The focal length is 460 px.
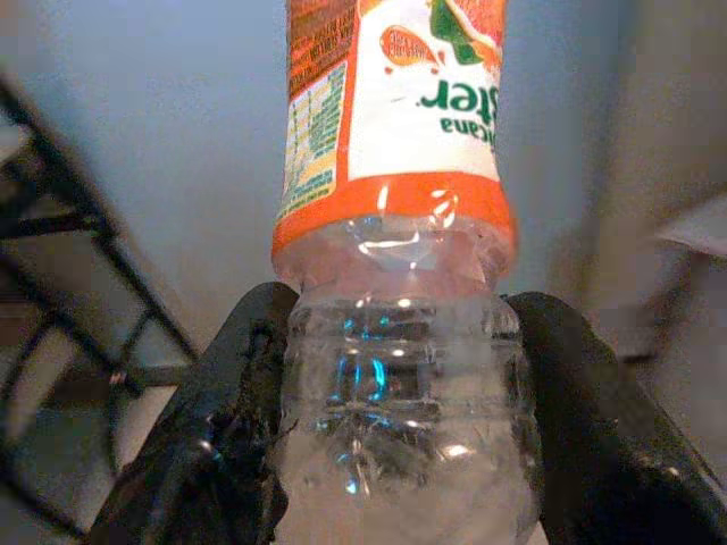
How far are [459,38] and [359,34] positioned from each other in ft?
0.058

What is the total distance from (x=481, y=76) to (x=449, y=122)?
1.2 cm

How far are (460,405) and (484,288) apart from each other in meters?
0.019

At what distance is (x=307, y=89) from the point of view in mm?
90

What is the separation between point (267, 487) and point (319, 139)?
0.058 m

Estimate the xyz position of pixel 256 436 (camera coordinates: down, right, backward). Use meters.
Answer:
(0.023, -0.015, -0.064)

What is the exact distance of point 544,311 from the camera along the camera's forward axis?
0.080m

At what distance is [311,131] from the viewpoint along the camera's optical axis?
0.280 ft

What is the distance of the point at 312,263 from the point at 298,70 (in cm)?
4.2

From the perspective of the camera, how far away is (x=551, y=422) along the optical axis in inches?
2.76

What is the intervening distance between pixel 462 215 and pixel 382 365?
0.027 meters

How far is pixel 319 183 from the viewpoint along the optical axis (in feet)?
0.259

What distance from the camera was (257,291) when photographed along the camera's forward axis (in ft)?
0.290

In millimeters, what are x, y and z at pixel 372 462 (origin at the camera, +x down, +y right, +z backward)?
(27, 1, -66)

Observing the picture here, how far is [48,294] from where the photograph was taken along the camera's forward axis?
81.2cm

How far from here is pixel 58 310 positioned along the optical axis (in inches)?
32.36

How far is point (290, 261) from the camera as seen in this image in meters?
0.081

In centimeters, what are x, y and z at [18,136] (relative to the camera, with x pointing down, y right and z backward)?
(-16.2, -41.9, -56.2)
